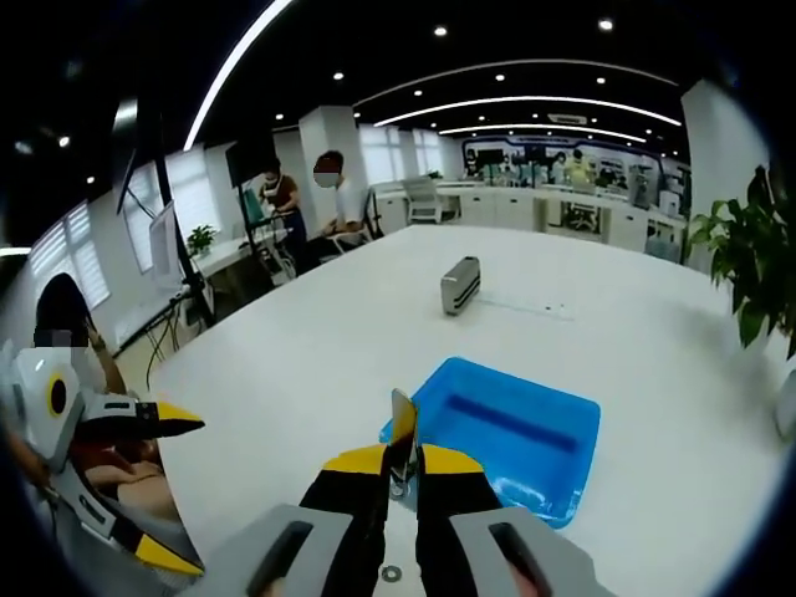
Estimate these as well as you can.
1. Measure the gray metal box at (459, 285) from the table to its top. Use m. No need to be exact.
I'd say 0.07 m.
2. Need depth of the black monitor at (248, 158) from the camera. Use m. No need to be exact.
About 1.34 m from the camera.
